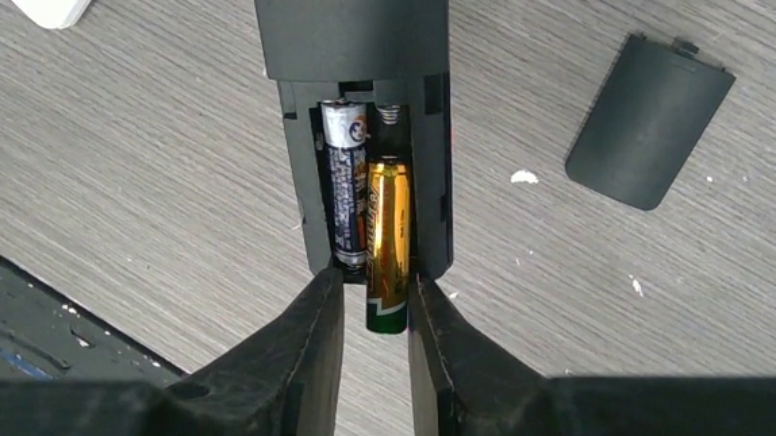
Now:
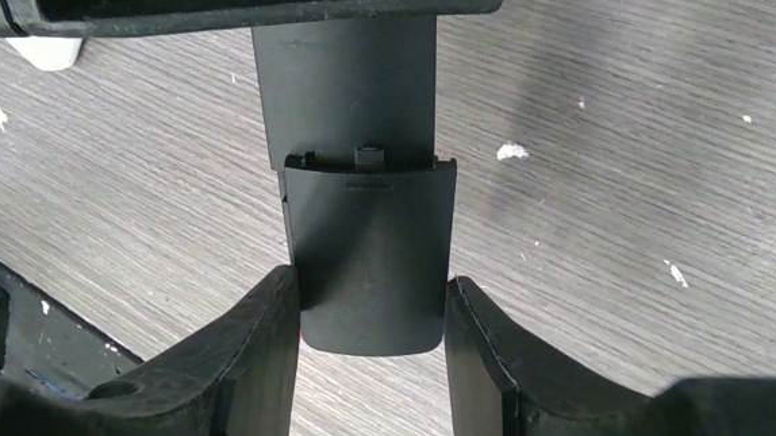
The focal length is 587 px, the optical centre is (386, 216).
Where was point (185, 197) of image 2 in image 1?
[189, 174]
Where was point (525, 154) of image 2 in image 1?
[535, 181]
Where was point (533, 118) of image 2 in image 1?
[548, 153]
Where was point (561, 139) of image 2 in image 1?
[567, 173]
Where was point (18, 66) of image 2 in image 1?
out of view
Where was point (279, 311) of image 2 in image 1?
on the gripper
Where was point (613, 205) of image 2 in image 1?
[598, 230]
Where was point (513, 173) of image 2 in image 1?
[522, 194]
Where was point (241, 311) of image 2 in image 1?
on the gripper
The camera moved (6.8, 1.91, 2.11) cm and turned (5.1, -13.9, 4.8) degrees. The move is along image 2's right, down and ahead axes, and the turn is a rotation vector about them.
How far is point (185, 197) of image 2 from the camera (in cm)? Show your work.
In image 1: (189, 174)
Lens distortion: small
Without the rotation = (189, 174) rotated by (-5.1, 13.9, -4.8) degrees = (338, 237)
Parallax in x = 338 - 185 = 153 px
Pixels from centre = 338 - 386 = -48 px
Depth = (focal length * move right - pixels from centre * move ahead) / parallax = (587 * 6.8 - (-48) * 2.11) / 153 = (3991.6 - (-101.28)) / 153 = 4092.88 / 153 = 26.8 cm
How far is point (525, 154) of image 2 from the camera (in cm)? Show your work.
In image 1: (535, 181)
Lens distortion: small
Without the rotation = (535, 181) rotated by (-5.1, 13.9, -4.8) degrees = (698, 213)
Parallax in x = 698 - 525 = 173 px
Pixels from centre = 698 - 386 = 312 px
Depth = (focal length * move right - pixels from centre * move ahead) / parallax = (587 * 6.8 - 312 * 2.11) / 173 = (3991.6 - 658.32) / 173 = 3333.28 / 173 = 19.3 cm
